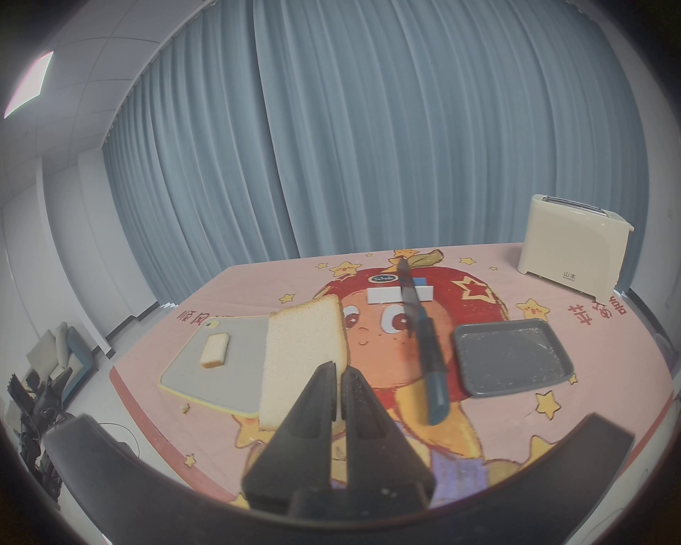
> If you stretched a string from the spot at pixel (294, 391) straight to the knife near (422, 334), how long would it be? No need to be exact. Say it as you would aloud.
fifteen centimetres
> Estimate the distance that separates the spot at pixel (273, 195) and the slice near (301, 362). No need to be exact. Say it as you would aloud.
one hundred ten centimetres
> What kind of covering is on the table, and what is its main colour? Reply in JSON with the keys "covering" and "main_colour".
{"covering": "cartoon-patterned tablecloth", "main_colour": "pink"}
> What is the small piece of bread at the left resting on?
A grey cutting board
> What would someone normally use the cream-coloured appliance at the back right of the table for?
It is a toaster, used for browning slices of bread.
